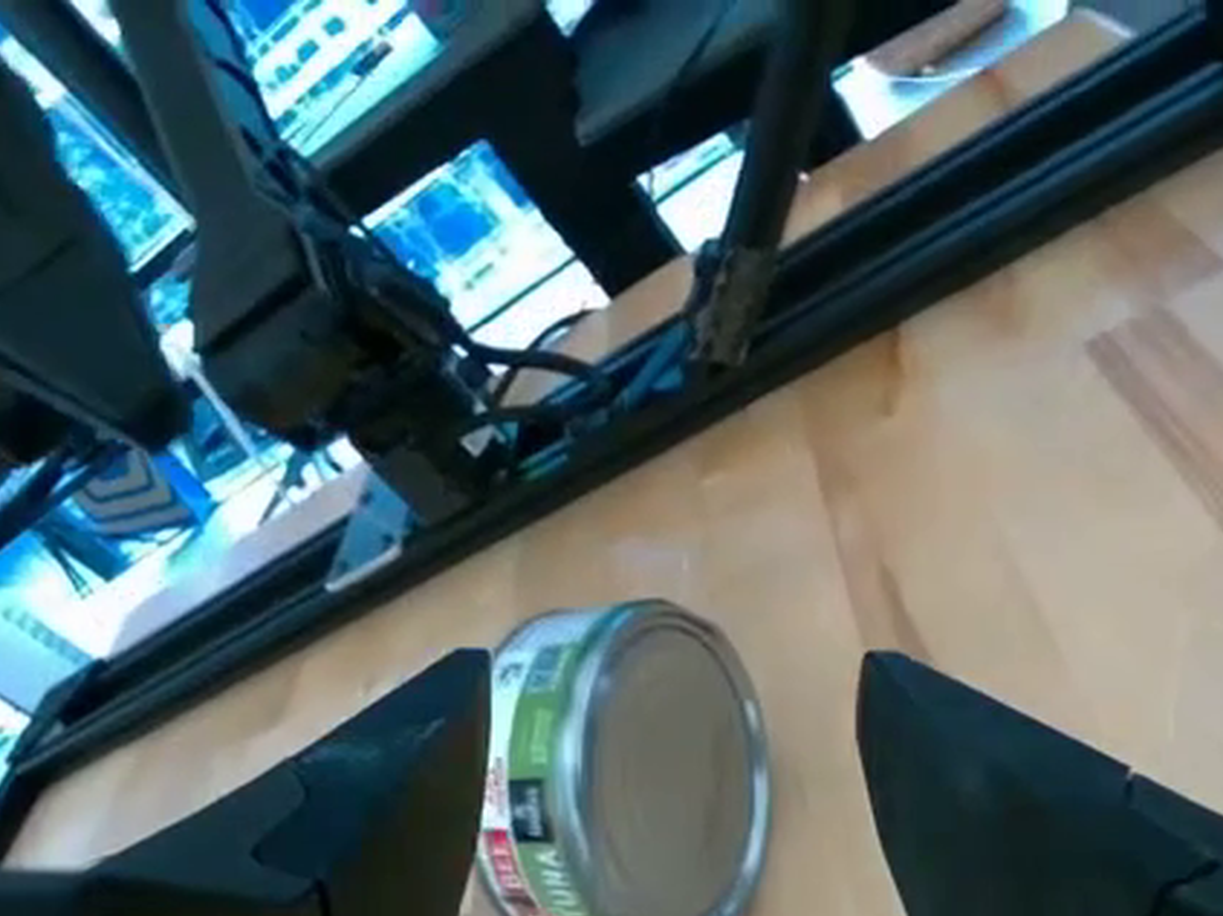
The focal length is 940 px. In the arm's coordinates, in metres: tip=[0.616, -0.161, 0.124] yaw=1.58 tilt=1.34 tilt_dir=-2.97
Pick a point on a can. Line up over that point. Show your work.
Can: pixel (631, 778)
Spot straight below the gripper: below the picture
Error right in the picture: about -0.052 m
Error up in the picture: about 0.058 m
Picture right, in the arm's axes = (cos(yaw), sin(yaw)) = (cos(1.58), sin(1.58)) = (-0.009, 1.000)
Picture up, in the arm's axes = (-sin(yaw), cos(yaw)) = (-1.000, -0.009)
Move = error right * picture right + error up * picture up = -0.052 * (-0.009, 1.000) + 0.058 * (-1.000, -0.009) = (-0.058, -0.053) m
Goal = tip + move = (0.616, -0.161) + (-0.058, -0.053) = (0.558, -0.214) m
Distance to move = sqrt((-0.058)^2 + (-0.053)^2) = 0.079 m
Lined up already (within 0.02 m)? 0.079 >= 0.02, so no
